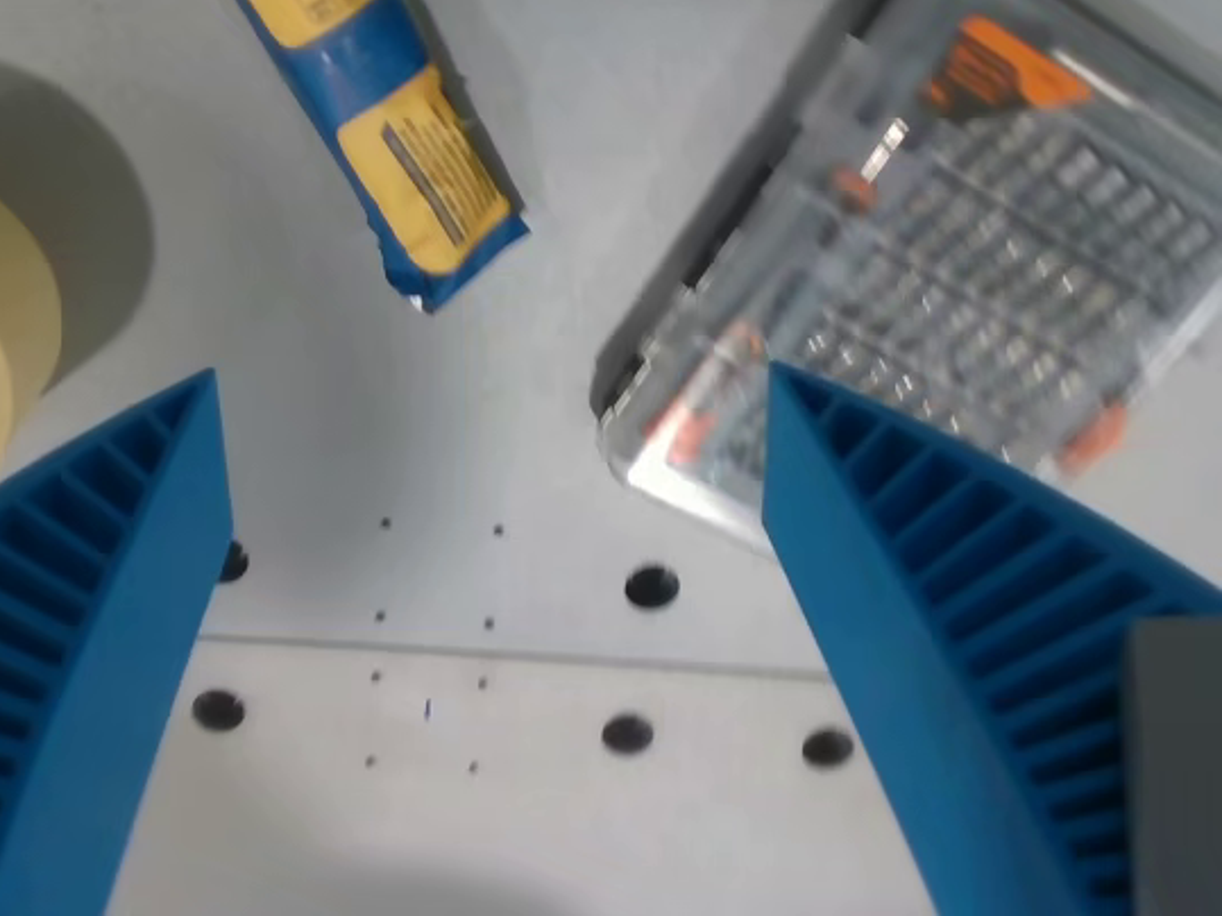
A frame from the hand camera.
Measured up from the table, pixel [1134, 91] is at 19 mm.
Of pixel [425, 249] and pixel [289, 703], pixel [289, 703] is lower.
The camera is 377 mm above the table.
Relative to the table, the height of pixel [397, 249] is 26 mm.
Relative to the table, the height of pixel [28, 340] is 29 mm.
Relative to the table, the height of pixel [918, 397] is 19 mm.
